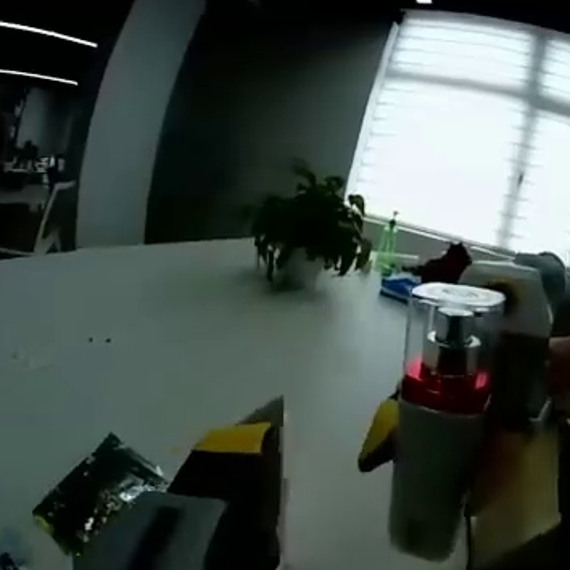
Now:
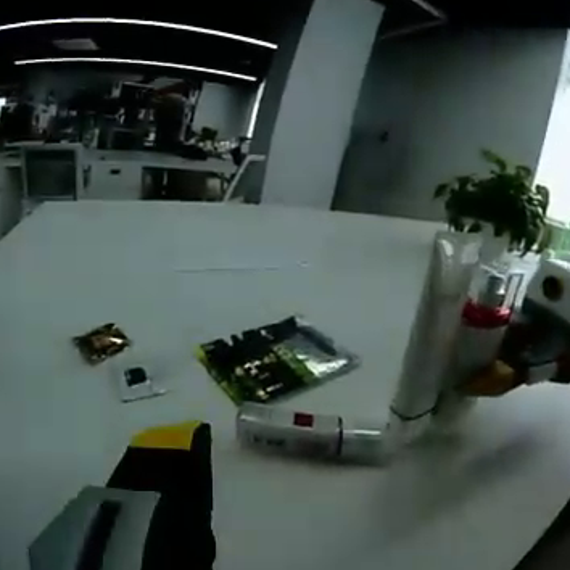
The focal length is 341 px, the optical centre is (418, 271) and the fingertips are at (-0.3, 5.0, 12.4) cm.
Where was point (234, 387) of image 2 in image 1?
[87, 559]
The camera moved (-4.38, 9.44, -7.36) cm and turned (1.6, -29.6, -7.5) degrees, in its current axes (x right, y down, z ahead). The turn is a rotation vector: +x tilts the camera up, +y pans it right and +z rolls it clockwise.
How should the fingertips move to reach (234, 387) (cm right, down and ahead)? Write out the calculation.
In image 1: (87, 559)
Lens distortion: too large to triangulate
Estimated depth ≈ 27.6 cm
Right of the camera ≈ -17.5 cm
Down from the camera ≈ 11.0 cm
Offset = (right, down, depth) − fingertips = (-17.5, 11.0, 27.6) − (-0.3, 5.0, 12.4) = (-17.2, 6.0, 15.2) cm
Would the fingertips close on that exact spot? no
